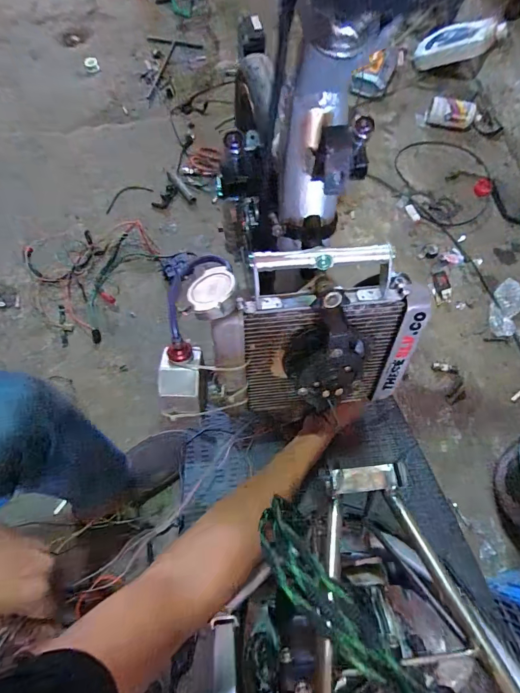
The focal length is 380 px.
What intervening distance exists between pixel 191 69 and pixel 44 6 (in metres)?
0.758

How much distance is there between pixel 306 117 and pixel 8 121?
1337 mm

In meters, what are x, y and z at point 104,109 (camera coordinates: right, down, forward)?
(-0.498, -0.754, 1.253)

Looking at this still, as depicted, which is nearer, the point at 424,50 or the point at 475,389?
the point at 475,389

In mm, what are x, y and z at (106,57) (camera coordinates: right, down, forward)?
(-536, -997, 1372)

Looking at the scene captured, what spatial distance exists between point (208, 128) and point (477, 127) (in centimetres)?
81.1

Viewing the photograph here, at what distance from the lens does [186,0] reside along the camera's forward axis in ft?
4.825

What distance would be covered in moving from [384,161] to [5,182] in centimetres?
113.5

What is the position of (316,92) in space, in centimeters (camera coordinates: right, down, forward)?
(4.5, -20.4, 32.5)

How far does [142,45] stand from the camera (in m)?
1.373

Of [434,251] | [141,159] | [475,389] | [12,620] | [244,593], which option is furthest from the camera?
[141,159]

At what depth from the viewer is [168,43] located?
1.346 meters

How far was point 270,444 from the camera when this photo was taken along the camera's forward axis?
627 mm

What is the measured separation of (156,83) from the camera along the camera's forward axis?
1.319 meters

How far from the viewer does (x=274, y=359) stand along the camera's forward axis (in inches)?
17.59

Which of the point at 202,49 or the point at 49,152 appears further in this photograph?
the point at 202,49

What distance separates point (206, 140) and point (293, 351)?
997 mm

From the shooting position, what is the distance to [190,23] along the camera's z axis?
4.640 ft

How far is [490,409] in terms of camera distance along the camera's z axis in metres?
0.914

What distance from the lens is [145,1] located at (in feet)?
5.011

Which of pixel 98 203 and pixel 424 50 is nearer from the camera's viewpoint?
pixel 98 203

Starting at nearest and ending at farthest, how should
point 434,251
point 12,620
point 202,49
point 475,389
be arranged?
point 12,620 → point 475,389 → point 434,251 → point 202,49

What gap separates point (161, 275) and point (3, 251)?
44.6 centimetres
